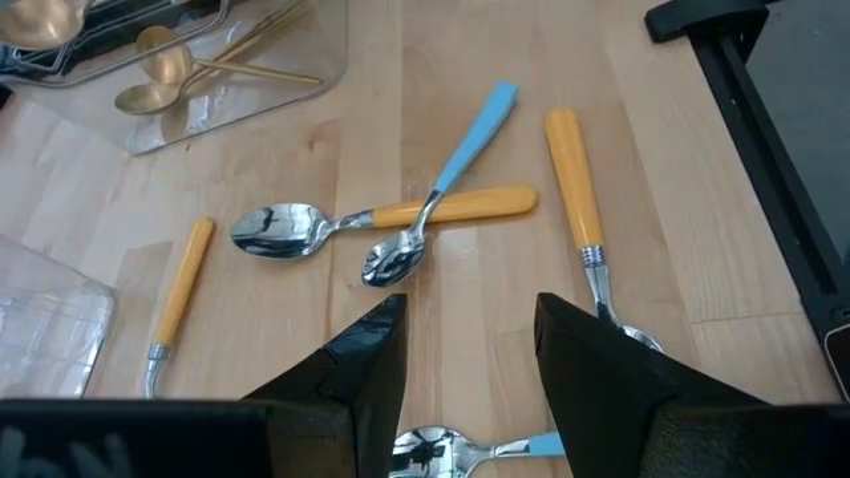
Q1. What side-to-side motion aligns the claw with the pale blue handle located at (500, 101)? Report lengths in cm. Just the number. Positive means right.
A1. 3.5

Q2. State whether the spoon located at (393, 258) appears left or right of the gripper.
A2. left

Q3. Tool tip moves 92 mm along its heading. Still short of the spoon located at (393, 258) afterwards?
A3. Yes

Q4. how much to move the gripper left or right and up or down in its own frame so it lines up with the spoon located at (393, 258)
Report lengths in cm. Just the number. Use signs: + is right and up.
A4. [-2.9, -3.2]

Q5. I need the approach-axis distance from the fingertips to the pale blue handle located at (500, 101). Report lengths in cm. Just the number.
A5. 19.5

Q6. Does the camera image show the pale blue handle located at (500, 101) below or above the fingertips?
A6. Above

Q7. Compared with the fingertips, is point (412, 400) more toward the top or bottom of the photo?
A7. Bottom

